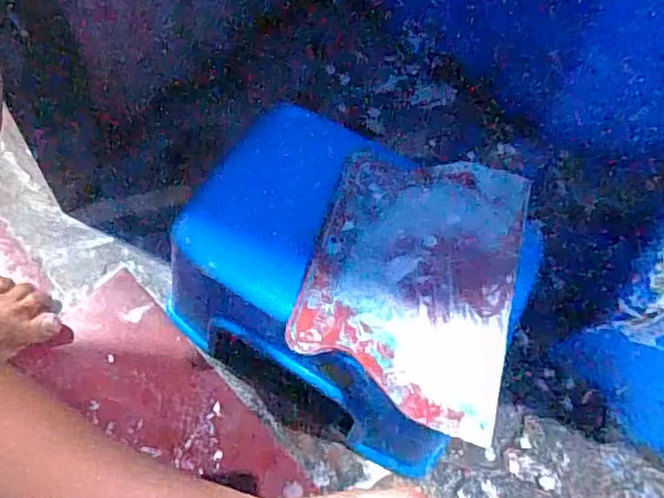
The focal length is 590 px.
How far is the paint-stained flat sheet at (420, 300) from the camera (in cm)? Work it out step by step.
Edge pixels: (473, 163), (430, 429)
Physical size ~ 20.5 cm
Size in the image = sqrt((473 - 430)**2 + (429 - 163)**2) = 269 px
Depth = focal length * physical size / size in the image = 590 * 20.5 / 269 = 45.0 cm
